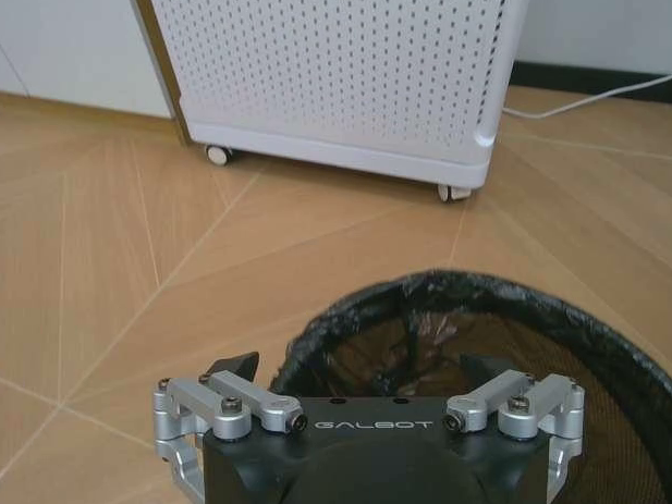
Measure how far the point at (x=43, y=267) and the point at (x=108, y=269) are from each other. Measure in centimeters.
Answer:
Somewhere around 11 centimeters.
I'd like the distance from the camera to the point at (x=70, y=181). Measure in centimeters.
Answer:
86 centimeters.
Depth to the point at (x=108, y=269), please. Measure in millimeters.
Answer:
Roughly 684 millimeters.
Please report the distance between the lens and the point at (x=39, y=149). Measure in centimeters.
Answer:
Looks like 95 centimeters.
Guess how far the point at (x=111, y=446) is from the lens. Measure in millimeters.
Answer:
Roughly 484 millimeters from the viewpoint.
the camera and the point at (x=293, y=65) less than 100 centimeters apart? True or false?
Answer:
true
